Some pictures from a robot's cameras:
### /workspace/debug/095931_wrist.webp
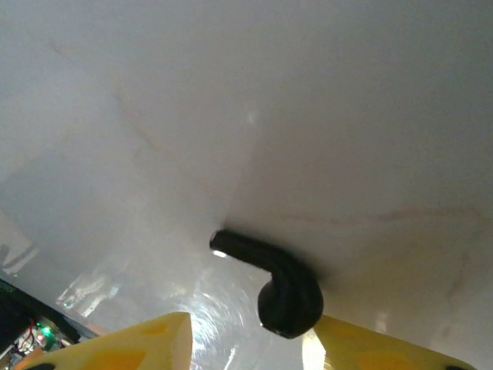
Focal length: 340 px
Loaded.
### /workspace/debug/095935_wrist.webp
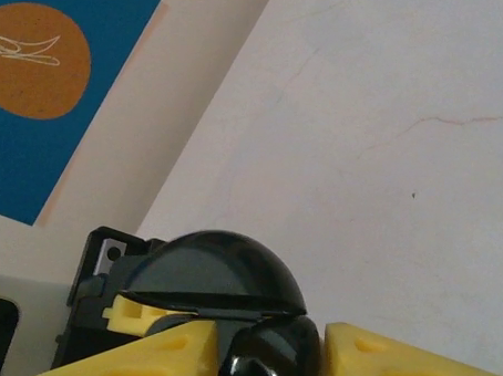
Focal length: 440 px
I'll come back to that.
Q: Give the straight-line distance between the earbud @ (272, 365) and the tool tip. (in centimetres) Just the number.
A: 0.5
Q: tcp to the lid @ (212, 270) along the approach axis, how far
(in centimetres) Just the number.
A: 0.7
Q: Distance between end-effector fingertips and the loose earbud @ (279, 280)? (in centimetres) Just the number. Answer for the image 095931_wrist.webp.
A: 2.2
